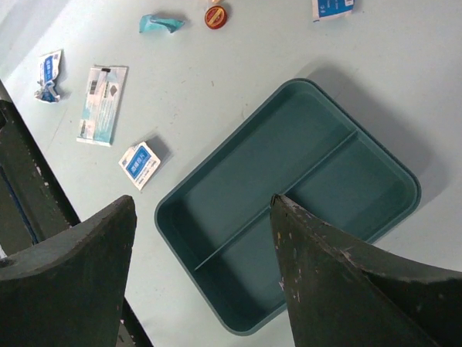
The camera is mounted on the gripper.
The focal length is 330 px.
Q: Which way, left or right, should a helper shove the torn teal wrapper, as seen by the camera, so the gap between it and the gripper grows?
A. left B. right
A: A
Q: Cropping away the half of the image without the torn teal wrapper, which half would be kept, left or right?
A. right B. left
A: B
